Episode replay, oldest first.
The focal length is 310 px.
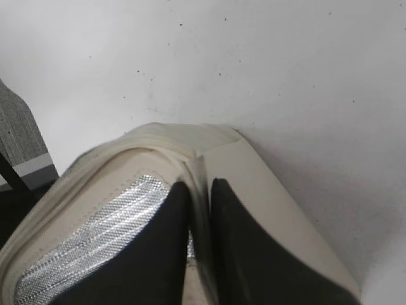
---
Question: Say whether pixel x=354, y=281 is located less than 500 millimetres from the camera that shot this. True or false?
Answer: True.

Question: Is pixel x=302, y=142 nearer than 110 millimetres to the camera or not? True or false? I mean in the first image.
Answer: False.

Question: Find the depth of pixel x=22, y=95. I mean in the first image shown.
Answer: Around 338 millimetres.

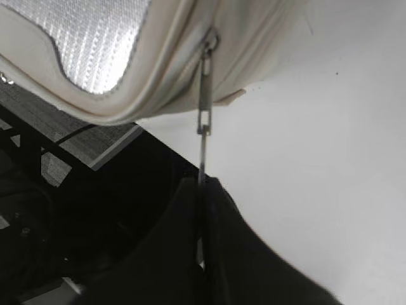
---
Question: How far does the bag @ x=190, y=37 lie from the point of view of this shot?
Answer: Around 113 millimetres.

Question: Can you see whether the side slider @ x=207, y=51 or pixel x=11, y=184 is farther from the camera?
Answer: Pixel x=11, y=184.

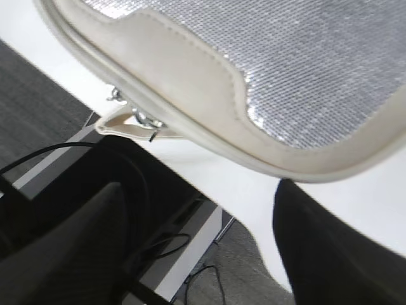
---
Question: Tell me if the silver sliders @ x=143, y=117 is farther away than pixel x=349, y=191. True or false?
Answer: False.

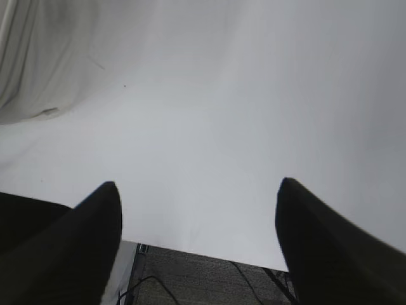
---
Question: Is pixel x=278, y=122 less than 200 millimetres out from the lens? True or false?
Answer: False.

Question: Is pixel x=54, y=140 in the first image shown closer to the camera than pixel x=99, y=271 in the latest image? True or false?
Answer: False.

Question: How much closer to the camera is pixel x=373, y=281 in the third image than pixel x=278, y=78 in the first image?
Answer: 166 millimetres.

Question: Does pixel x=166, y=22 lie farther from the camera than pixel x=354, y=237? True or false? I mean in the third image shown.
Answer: True.

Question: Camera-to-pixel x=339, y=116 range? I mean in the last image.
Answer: Around 311 millimetres.

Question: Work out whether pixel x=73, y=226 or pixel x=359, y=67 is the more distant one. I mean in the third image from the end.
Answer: Pixel x=73, y=226.

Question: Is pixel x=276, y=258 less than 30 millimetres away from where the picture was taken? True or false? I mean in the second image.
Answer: False.

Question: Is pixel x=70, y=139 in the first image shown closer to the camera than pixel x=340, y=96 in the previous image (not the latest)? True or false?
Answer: False.

